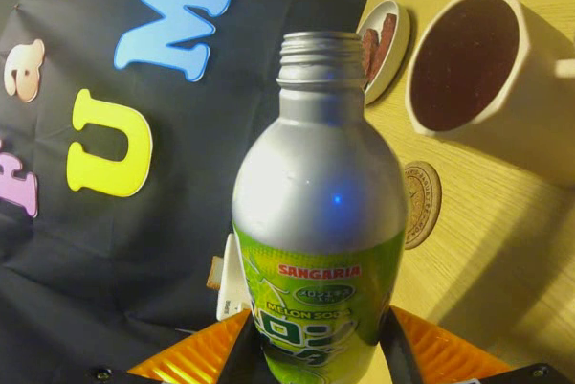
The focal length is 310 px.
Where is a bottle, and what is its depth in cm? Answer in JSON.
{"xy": [320, 216], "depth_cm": 8.4}
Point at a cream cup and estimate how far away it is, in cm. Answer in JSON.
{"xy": [514, 87], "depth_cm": 8.4}
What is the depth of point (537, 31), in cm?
7.7
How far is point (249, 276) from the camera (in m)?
0.104
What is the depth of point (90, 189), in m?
0.738
